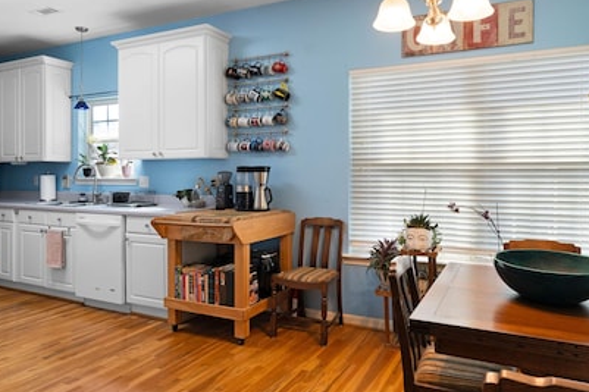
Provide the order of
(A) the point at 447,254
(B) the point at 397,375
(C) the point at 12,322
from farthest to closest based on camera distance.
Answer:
(C) the point at 12,322
(A) the point at 447,254
(B) the point at 397,375

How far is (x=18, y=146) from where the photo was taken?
4.95m

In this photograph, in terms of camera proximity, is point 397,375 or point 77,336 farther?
point 77,336

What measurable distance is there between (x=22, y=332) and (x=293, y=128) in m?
2.60

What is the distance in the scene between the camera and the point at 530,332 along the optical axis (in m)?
1.18

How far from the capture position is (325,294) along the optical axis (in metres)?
3.12

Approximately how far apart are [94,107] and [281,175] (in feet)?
8.23

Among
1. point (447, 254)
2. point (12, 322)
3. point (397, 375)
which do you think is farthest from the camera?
point (12, 322)

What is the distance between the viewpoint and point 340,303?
3393 mm

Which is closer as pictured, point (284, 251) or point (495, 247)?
point (495, 247)

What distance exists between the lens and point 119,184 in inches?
184

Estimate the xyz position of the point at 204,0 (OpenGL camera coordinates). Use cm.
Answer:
(-76, 167, -365)

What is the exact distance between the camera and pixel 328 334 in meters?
3.25

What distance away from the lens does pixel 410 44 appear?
3120 mm

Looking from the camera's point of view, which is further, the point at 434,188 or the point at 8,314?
the point at 8,314

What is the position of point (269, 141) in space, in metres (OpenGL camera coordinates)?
(-0.21, 0.47, -3.68)

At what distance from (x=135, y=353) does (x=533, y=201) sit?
289cm

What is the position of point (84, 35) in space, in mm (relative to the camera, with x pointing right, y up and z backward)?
(-2235, 1719, -4673)

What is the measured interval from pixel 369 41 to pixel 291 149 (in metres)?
1.07

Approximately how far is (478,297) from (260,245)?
2.42 meters

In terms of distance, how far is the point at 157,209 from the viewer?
388 centimetres

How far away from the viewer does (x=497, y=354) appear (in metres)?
1.22

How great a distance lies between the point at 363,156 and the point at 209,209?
146 cm
